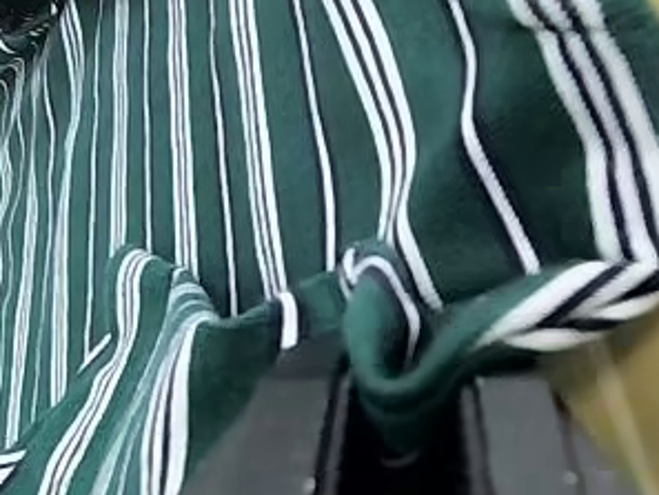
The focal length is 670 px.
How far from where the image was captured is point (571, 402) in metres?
0.086

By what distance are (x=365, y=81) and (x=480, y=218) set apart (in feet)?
0.136

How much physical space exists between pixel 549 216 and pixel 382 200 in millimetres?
33

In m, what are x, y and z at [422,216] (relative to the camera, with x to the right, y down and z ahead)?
(0.013, -0.004, 0.092)

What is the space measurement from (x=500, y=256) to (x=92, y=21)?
0.264 metres

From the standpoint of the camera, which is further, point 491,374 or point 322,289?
point 322,289

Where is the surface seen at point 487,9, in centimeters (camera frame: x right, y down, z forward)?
(2.3, -3.4, 9.5)

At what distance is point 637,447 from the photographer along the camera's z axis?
3.39 inches

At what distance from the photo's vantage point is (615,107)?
81mm

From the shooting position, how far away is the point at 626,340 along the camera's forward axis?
0.270 feet

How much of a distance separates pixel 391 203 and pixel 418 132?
1.2 centimetres

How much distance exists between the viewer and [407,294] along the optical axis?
0.296 feet

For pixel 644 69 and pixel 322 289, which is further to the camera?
pixel 322 289

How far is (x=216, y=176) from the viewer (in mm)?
163

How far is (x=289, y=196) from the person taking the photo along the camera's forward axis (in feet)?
0.440

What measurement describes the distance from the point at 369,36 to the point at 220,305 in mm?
65

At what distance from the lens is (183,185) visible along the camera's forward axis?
0.578 feet

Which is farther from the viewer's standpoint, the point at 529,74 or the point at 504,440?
the point at 529,74

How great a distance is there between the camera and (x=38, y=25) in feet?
1.098

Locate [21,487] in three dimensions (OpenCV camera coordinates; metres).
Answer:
(-0.082, 0.065, 0.189)
